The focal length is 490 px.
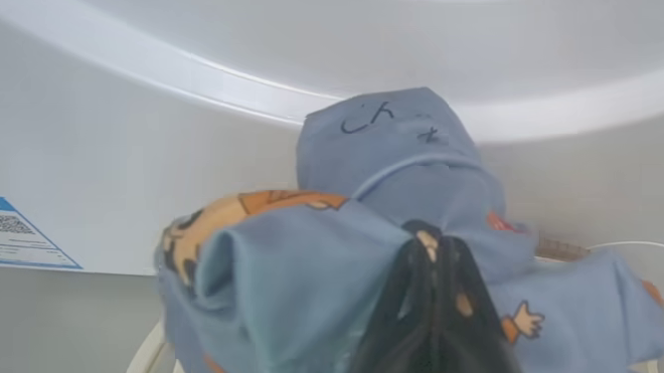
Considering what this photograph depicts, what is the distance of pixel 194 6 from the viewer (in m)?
0.238

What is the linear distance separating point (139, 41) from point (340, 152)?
0.470 ft

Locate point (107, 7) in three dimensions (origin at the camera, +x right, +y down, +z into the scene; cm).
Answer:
(-9.7, -7.9, 24.5)

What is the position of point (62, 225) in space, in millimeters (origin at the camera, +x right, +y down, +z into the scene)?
(-188, 29, 401)

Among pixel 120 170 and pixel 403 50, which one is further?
pixel 120 170

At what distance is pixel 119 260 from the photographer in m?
0.442

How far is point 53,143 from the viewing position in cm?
31.2

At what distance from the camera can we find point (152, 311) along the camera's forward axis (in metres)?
0.461

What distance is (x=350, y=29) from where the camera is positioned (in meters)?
0.233

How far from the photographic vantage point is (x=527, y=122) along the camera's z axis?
0.798 feet

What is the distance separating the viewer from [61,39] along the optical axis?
0.808 ft

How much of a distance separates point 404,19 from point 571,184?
0.141m

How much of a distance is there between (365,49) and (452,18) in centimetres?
4.5

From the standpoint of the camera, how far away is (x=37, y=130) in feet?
1.001

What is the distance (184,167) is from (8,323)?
27.0 centimetres

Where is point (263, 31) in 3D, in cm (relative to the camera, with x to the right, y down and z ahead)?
(-3.0, -7.2, 24.2)

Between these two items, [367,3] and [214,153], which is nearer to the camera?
[367,3]

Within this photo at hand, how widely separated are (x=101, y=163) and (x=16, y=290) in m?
0.238

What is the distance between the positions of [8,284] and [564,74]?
49.3cm

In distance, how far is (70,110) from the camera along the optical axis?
0.935 ft
